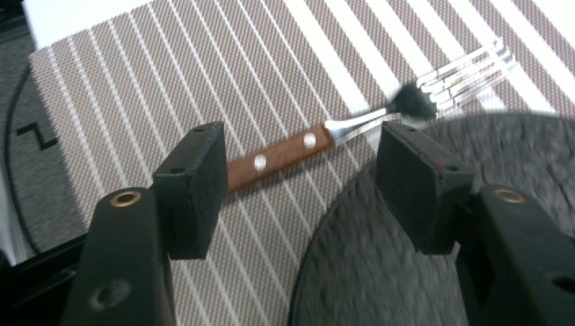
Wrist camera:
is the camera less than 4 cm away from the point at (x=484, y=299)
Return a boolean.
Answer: false
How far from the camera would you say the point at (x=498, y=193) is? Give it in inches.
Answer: 3.0 in
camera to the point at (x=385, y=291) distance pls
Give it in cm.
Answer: 15.1 cm
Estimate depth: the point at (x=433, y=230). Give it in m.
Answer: 0.083 m
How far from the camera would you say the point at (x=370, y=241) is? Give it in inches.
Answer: 6.3 in
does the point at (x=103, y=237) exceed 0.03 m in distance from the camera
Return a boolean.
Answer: true
